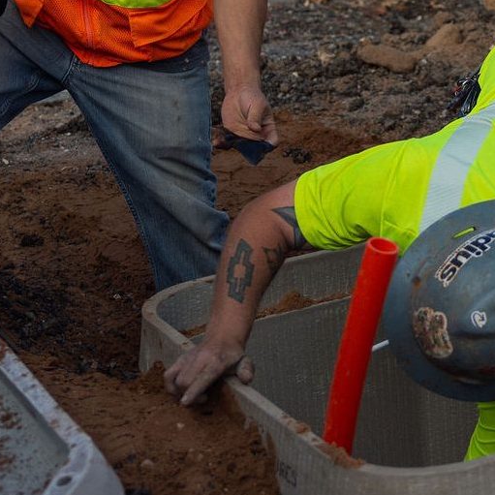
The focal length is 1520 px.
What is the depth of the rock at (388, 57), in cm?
601.2
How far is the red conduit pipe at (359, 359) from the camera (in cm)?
252.1
